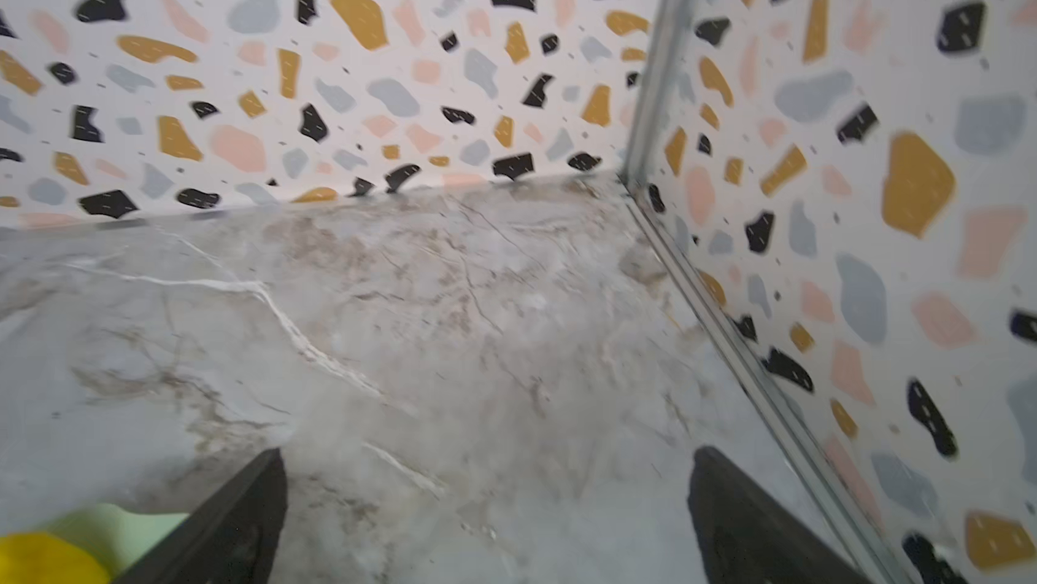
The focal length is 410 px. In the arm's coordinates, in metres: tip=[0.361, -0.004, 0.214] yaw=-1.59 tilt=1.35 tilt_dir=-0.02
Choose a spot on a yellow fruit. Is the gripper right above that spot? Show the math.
Yellow fruit: pixel (18, 571)
Spot straight below the gripper: below the picture
Error right in the picture ≈ -0.215 m
Error up in the picture ≈ 0.016 m
Picture right, in the arm's axes = (cos(yaw), sin(yaw)) = (cos(-1.59), sin(-1.59)) = (-0.019, -1.000)
Picture up, in the arm's axes = (-sin(yaw), cos(yaw)) = (1.000, -0.019)
Move = error right × picture right + error up × picture up = -0.215 × (-0.019, -1.000) + 0.016 × (1.000, -0.019) = (0.020, 0.215) m
Target = tip + move = (0.361, -0.004) + (0.020, 0.215) = (0.381, 0.211) m
Length of the move = √(0.020² + 0.215²) = 0.216 m
Lined up (within 0.02 m)? 0.216 ≥ 0.02, so no
